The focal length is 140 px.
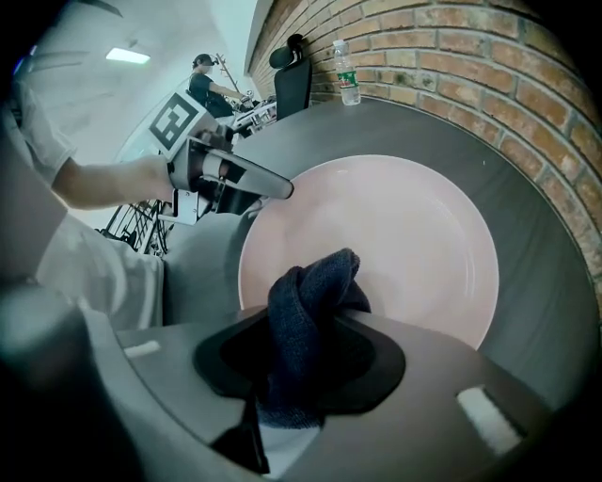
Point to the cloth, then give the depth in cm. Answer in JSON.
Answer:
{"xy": [303, 325], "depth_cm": 7.0}

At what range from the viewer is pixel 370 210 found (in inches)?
6.30

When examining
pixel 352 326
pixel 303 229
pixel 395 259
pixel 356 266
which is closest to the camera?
pixel 352 326

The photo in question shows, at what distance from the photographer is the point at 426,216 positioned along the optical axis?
0.127 m

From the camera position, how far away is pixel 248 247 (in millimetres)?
159

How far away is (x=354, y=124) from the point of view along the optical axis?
0.965 ft

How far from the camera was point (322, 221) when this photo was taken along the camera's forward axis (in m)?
0.172

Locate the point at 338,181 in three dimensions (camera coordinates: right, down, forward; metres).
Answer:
(0.051, -0.073, 0.185)

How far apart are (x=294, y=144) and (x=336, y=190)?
22.9cm

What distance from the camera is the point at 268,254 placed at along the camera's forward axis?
0.162 meters

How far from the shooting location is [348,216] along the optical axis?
167 millimetres

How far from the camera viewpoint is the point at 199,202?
0.156m

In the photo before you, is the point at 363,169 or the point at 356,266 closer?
the point at 356,266

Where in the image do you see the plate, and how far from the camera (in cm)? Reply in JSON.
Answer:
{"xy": [404, 246], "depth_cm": 12.7}

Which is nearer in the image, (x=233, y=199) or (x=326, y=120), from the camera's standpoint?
(x=233, y=199)

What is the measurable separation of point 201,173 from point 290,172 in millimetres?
167

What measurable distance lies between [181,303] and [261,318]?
9.91 inches

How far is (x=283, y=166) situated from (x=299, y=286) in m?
0.271

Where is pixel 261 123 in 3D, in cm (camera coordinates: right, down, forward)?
(-33.8, -96.3, 103.3)
